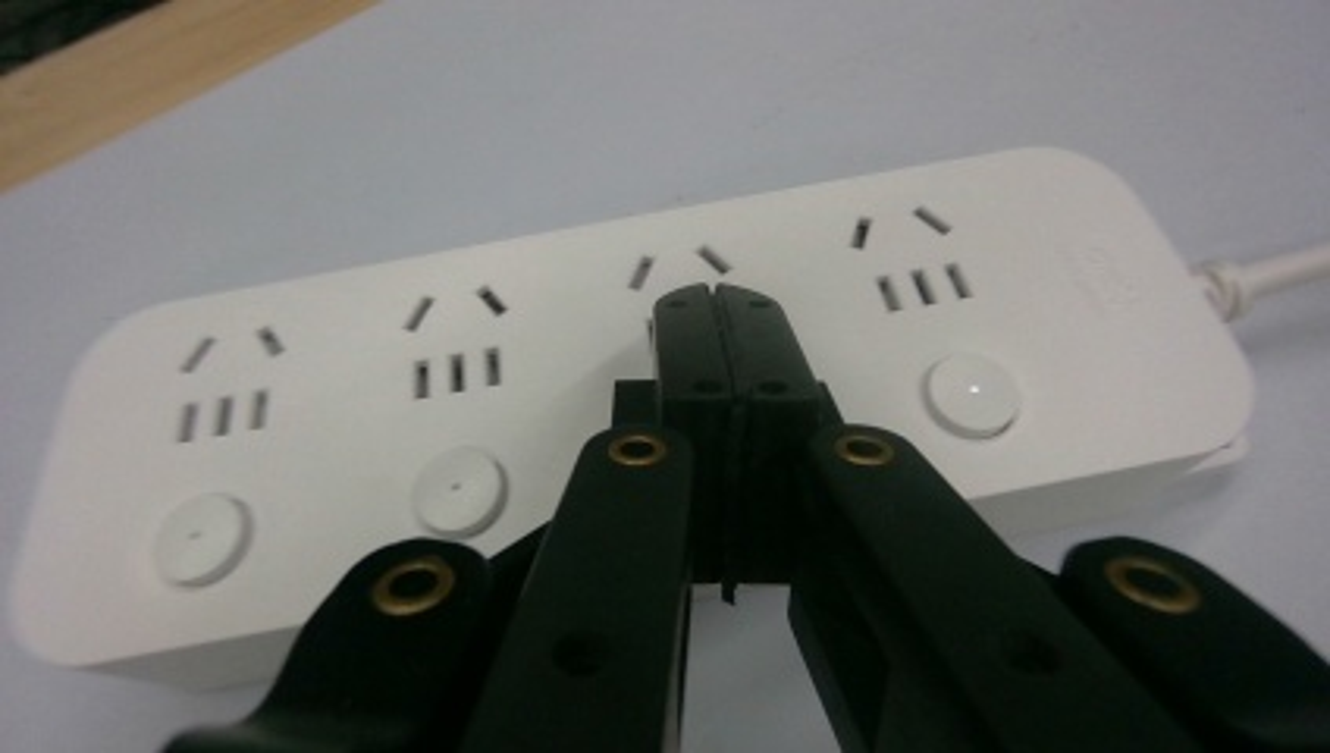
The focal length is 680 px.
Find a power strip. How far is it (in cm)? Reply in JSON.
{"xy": [1036, 283], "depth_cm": 12.3}
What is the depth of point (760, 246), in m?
0.13
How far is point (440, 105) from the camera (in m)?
0.21
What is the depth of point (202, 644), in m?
0.10
